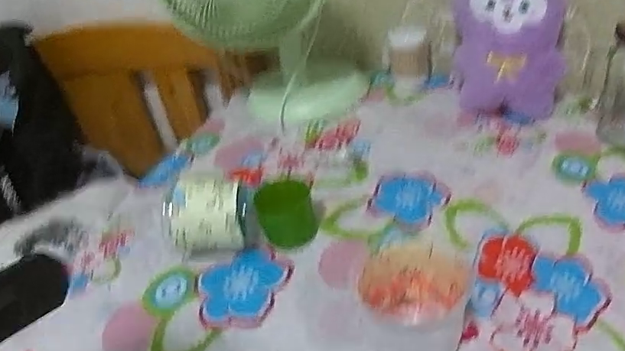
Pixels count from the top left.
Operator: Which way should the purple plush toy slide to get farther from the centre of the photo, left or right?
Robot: Right
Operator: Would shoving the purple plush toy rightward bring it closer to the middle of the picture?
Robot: No
